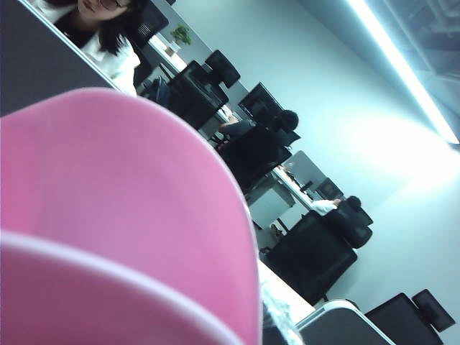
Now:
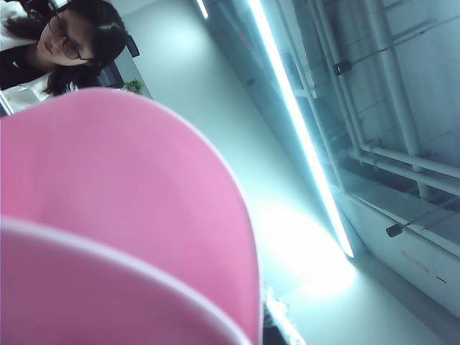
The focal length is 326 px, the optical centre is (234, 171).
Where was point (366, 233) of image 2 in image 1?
out of view
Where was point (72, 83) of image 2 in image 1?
[121, 35]
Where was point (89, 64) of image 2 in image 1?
[129, 10]
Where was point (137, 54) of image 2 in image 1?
[174, 1]
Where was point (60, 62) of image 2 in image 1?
[103, 17]
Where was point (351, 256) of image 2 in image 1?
[456, 142]
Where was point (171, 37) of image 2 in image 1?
out of view
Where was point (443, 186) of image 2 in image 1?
out of view
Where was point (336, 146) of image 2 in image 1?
[414, 24]
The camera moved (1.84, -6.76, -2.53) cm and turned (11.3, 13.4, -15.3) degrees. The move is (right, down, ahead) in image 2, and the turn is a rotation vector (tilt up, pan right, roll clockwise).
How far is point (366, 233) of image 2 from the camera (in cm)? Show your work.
Same point in image 1: out of view, so can't triangulate
Depth ≈ 461.3 cm
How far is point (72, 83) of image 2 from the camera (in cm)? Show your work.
Same point in image 1: (121, 35)
Lens distortion: small
Corrected for the turn = (121, 35) rotated by (-11.3, -13.4, 15.3) degrees = (74, 60)
Disparity in y = 60 − 83 = -23 px
Pixels from centre = 60 − 171 = -111 px
Depth = (focal length × move down − pixels from centre × move ahead) / disparity = (326 × (-6.76) − (-111) × (-2.53)) / (-23) = (-2203.76 − 280.83) / (-23) = -2484.59 / (-23) = 108.0 cm
